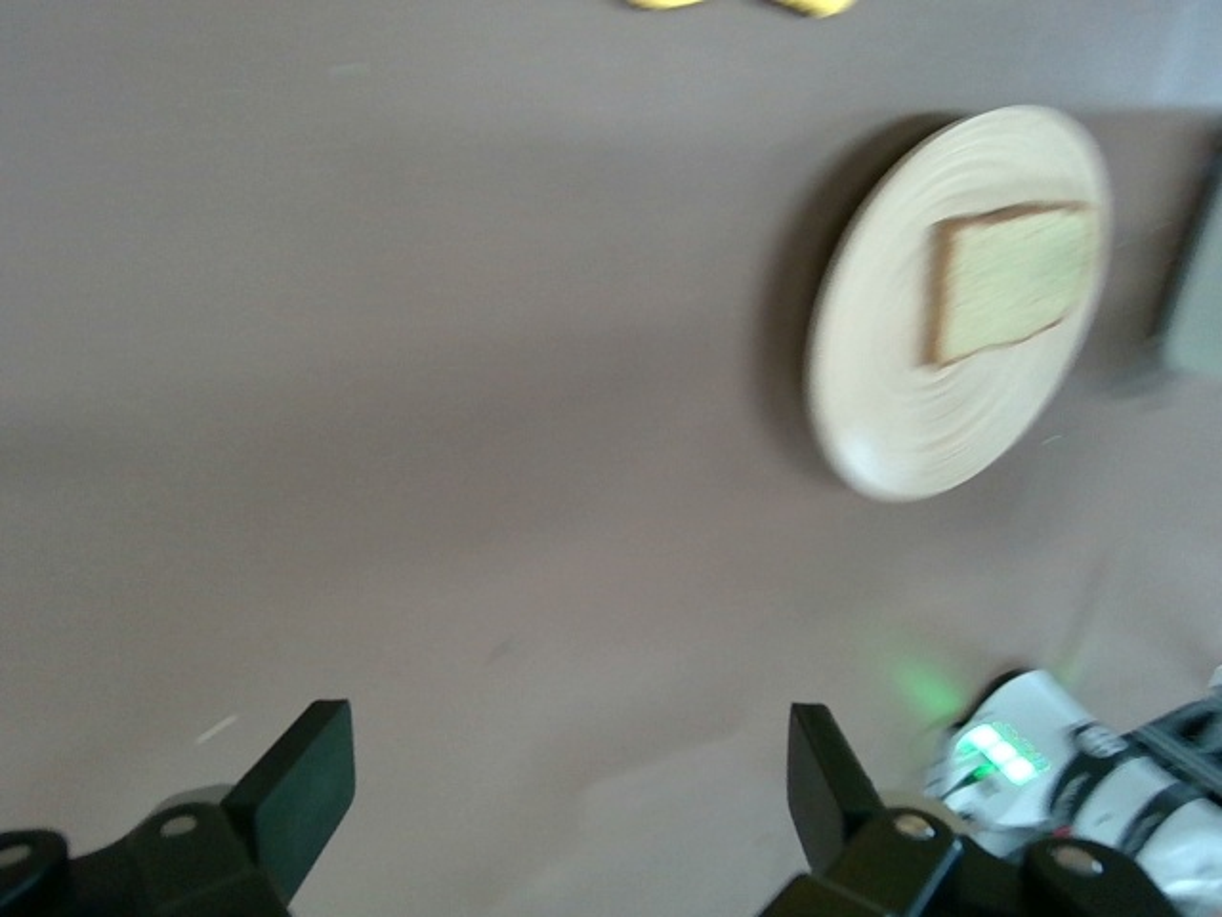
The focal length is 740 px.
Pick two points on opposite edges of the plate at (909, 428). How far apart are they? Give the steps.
Physical span: about 30.0 cm
Opposite edges: (875, 498), (1037, 108)
Apparent span = sqrt((1037 - 875)^2 + (498 - 108)^2) = 422 px
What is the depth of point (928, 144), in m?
0.488
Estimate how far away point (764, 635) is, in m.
0.665
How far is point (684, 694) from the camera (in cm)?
64.8
